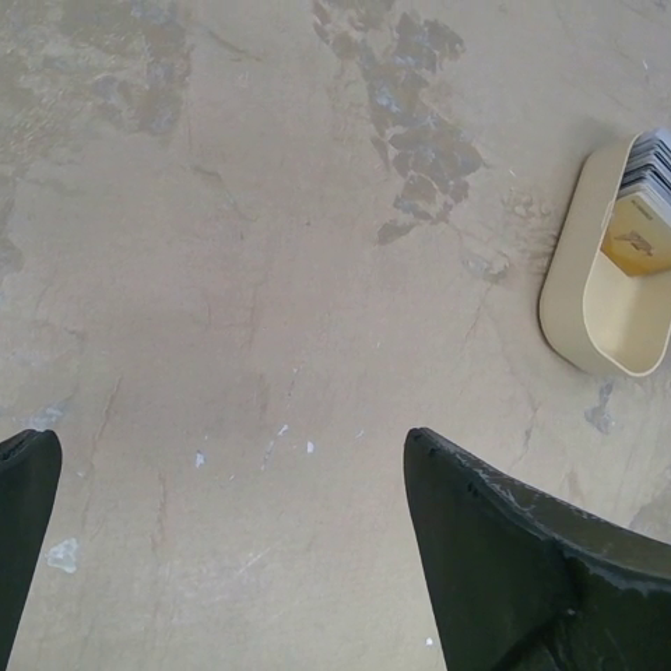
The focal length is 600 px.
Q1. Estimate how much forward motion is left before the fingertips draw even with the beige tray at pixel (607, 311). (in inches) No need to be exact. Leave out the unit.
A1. 10

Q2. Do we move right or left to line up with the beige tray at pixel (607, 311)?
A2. right

